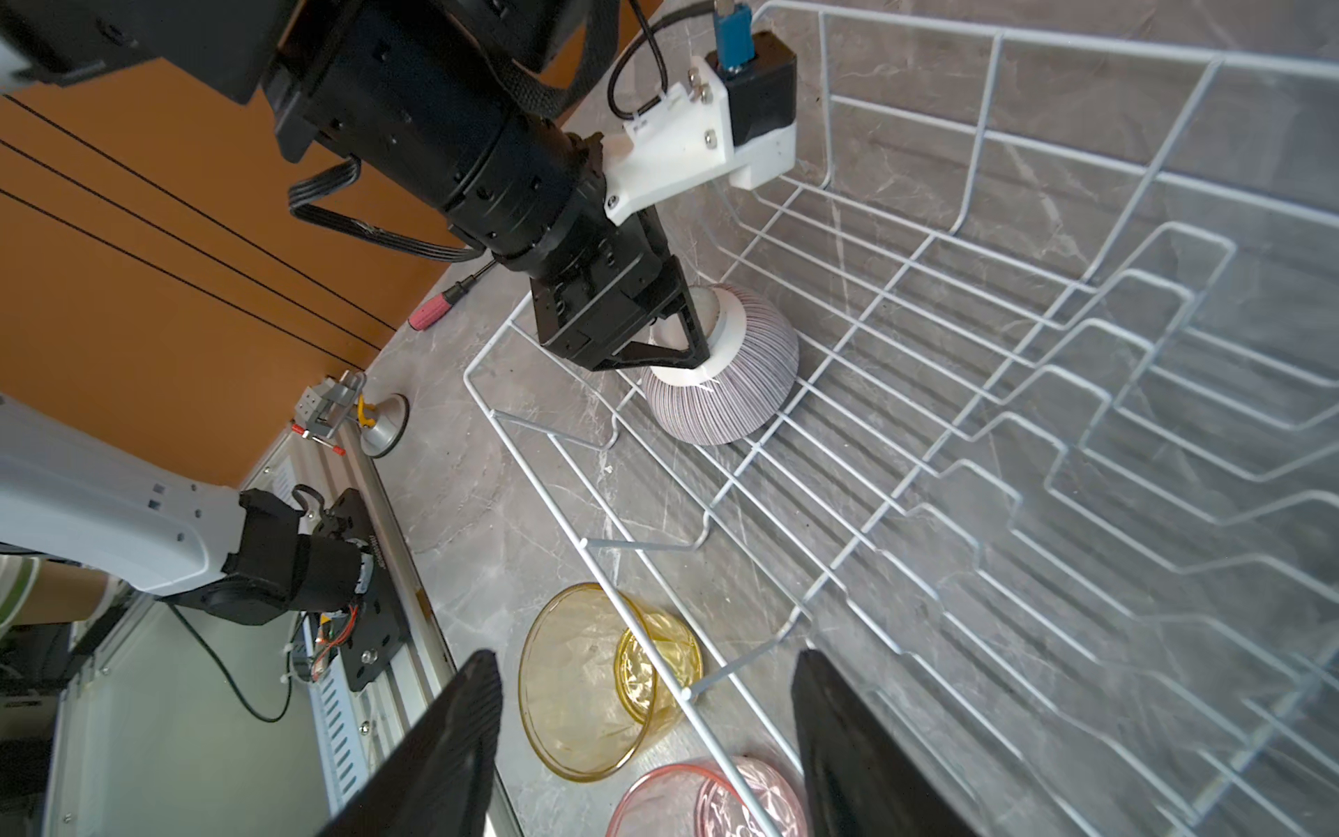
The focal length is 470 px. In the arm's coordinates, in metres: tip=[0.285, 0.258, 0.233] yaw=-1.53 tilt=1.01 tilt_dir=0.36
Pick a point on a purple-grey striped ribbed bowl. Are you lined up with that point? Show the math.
Purple-grey striped ribbed bowl: pixel (718, 411)
Where the gripper would land if lowered vertically: (819, 662)
Gap right in the picture ≈ -0.032 m
Gap up in the picture ≈ 0.134 m
Picture right, in the arm's axes = (cos(yaw), sin(yaw)) = (cos(-1.53), sin(-1.53)) = (0.041, -0.999)
Picture up, in the arm's axes = (-sin(yaw), cos(yaw)) = (0.999, 0.041)
Move = gap right × picture right + gap up × picture up = -0.032 × (0.041, -0.999) + 0.134 × (0.999, 0.041) = (0.133, 0.037) m
Goal = tip + move = (0.285, 0.258) + (0.133, 0.037) = (0.418, 0.295) m
Length of the move = √(0.133² + 0.037²) = 0.138 m
Lined up (within 0.02 m)? 0.138 ≥ 0.02, so no
